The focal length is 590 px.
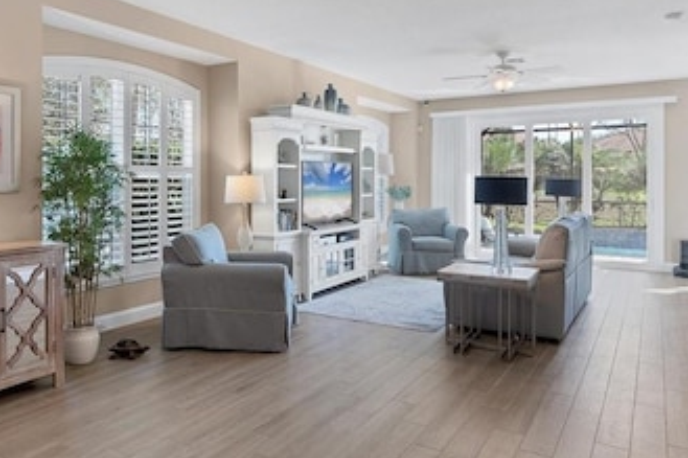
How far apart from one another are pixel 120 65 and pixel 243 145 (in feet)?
4.91

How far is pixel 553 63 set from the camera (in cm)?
717

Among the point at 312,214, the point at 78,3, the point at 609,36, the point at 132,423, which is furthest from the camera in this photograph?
the point at 312,214

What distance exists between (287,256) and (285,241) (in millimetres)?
815

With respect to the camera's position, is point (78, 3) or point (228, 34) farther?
point (228, 34)

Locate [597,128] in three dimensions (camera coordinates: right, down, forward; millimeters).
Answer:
(3823, -1580, 9328)

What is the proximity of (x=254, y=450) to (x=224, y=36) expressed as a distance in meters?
4.04

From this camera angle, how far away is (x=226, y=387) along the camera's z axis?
3.79 meters

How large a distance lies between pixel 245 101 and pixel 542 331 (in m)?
3.52

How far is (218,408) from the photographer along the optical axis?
3.45m

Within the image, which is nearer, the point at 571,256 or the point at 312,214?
the point at 571,256

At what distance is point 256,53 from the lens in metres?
6.06

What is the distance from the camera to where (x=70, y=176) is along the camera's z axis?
3960 millimetres

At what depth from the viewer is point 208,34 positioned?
5.37 m

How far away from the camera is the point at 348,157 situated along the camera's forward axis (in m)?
7.84

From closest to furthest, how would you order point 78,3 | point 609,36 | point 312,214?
point 78,3 → point 609,36 → point 312,214

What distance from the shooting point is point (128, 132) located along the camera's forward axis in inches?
200

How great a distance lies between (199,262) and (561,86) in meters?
6.60

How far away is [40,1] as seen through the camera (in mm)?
3840

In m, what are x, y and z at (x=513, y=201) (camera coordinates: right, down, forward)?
(1.45, -0.26, 5.31)

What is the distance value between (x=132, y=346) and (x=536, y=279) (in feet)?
10.6

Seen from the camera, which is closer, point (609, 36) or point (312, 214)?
point (609, 36)

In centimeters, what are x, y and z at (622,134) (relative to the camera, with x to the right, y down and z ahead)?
(413, -146, 921)
